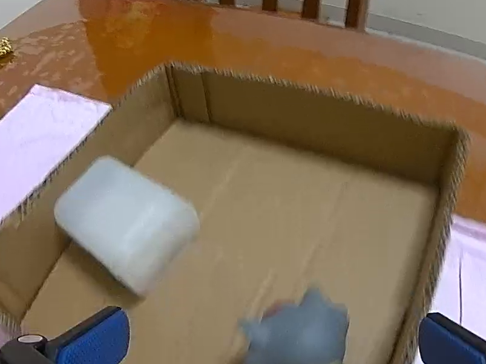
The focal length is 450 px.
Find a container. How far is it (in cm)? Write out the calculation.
Pixel: (128, 224)
Opposite edges: (92, 258), (156, 180)
Size in the image = √((156 − 92)² + (258 − 180)²) = 101 px
Physical size ≈ 6.5 cm
Depth = focal length × physical size ÷ size in the image = 450 × 6.5 ÷ 101 = 29.0 cm
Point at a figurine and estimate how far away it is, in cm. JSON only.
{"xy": [310, 357], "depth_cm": 21.7}
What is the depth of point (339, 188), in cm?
34.7
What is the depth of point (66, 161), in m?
0.292
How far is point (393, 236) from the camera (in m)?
0.316
